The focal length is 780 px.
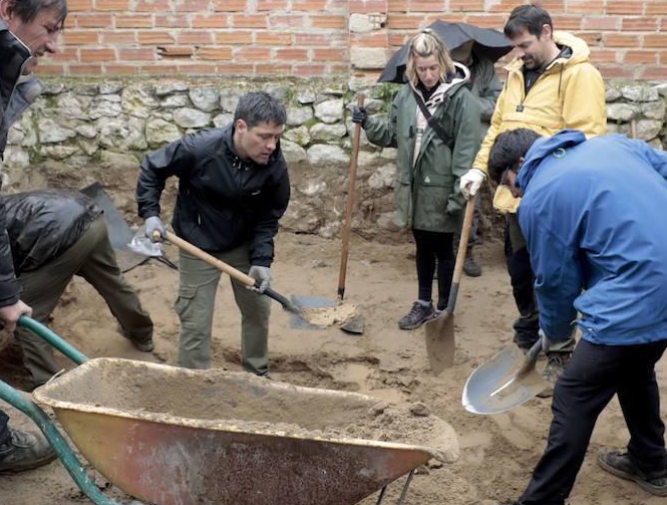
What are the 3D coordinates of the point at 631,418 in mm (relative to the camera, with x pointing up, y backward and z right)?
(-712, -3512, 1274)

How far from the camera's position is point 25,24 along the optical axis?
2.40m

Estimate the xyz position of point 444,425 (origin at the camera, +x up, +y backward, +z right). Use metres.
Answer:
(-0.52, -2.42, 0.33)

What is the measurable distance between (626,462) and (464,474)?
732mm

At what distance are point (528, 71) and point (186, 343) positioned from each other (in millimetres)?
2499

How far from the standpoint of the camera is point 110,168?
256 inches

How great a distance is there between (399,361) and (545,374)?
2.79ft

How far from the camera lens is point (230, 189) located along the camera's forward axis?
12.8 ft

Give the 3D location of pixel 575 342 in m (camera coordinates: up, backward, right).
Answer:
(-0.47, -4.23, 1.25)

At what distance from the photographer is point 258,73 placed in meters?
6.59

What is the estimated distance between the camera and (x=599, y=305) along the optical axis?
9.74ft

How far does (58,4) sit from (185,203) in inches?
69.5

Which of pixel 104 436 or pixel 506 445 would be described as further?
pixel 506 445

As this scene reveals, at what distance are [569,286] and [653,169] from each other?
62cm

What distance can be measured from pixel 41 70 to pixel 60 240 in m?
3.03

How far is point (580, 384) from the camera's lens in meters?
3.10

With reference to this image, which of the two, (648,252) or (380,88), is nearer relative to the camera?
(648,252)

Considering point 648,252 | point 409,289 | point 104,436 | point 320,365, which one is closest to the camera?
point 104,436

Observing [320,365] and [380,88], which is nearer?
[320,365]

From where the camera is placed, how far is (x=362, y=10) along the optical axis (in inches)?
250

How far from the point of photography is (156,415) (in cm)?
211

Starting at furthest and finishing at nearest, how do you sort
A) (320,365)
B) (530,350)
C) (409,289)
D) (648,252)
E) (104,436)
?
(409,289) > (320,365) > (530,350) > (648,252) > (104,436)

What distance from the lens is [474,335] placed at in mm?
5170
